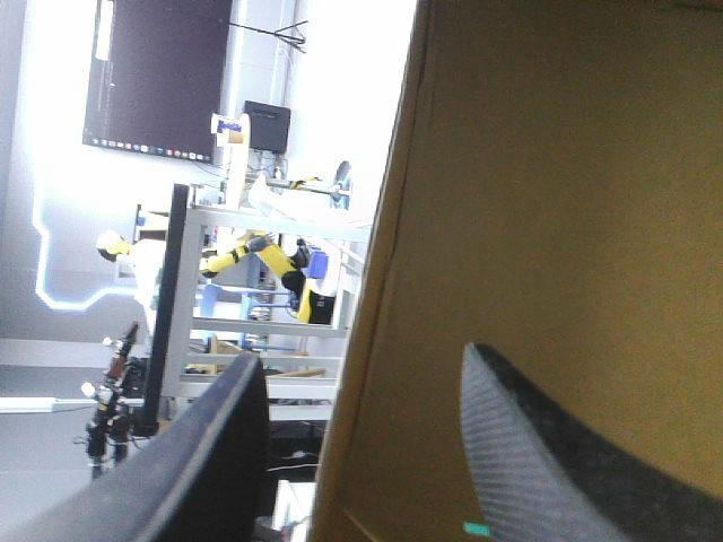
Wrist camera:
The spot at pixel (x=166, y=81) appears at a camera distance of 540 cm.
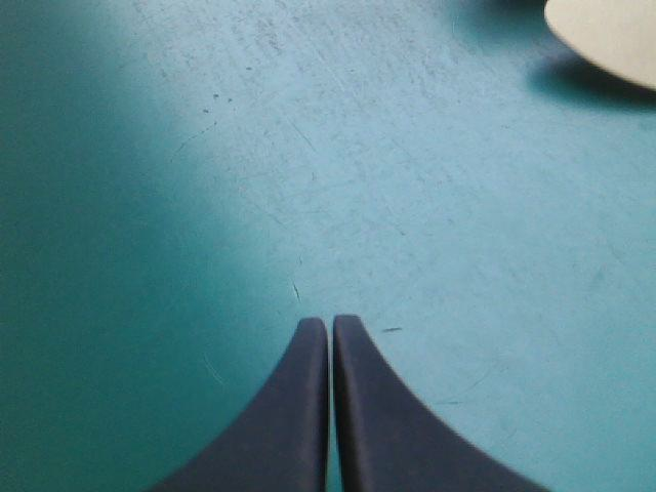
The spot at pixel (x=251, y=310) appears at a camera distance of 25 cm.
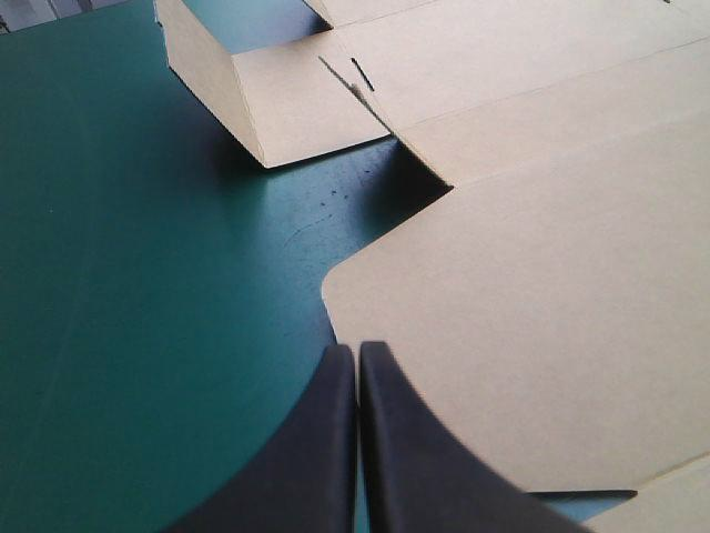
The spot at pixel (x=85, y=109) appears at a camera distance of 49 cm.
